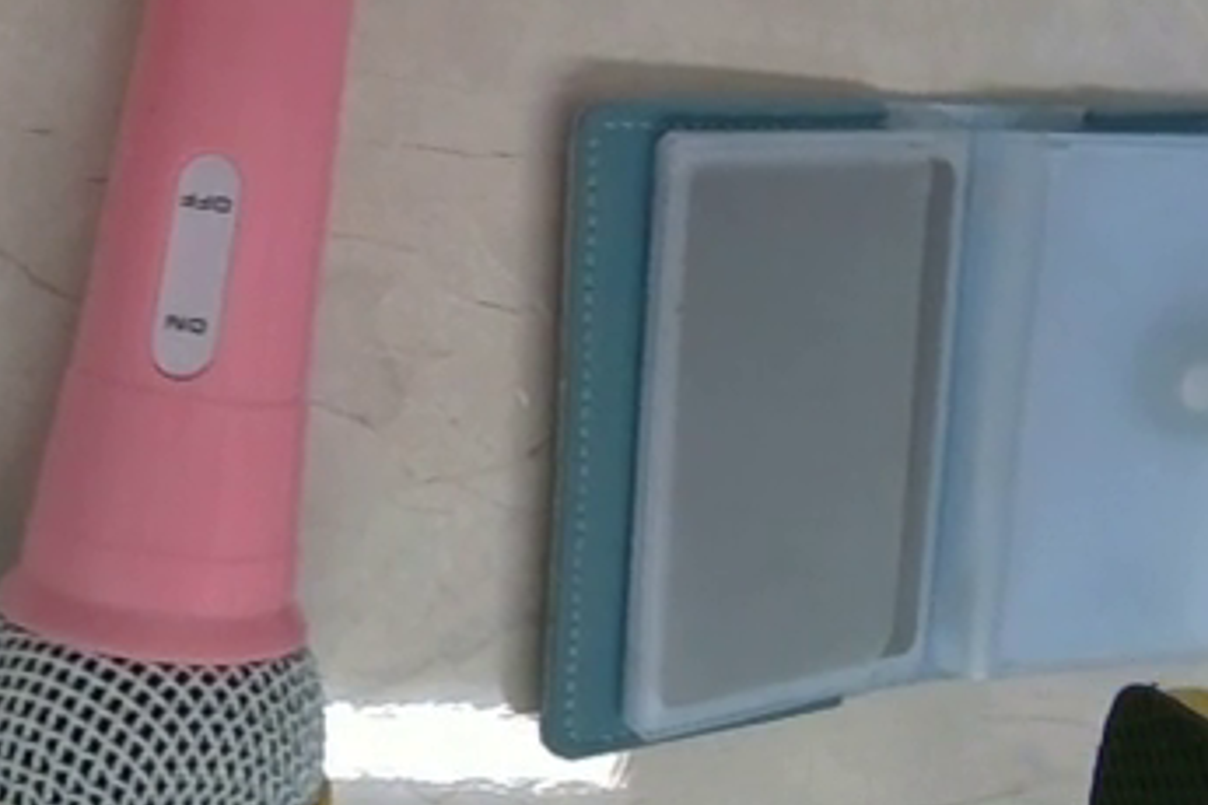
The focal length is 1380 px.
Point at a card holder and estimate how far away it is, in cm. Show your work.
Position in the image: (1115, 397)
Endpoints: (931, 677), (947, 96)
Size in pixels = sqrt((947 - 931)^2 + (677 - 96)^2) = 581 px
True size ≈ 10.1 cm
Distance = focal length * true size / size in pixels = 1380 * 10.1 / 581 = 24.0 cm
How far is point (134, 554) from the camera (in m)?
0.159
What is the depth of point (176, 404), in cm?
16.1
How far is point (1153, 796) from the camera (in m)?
0.086
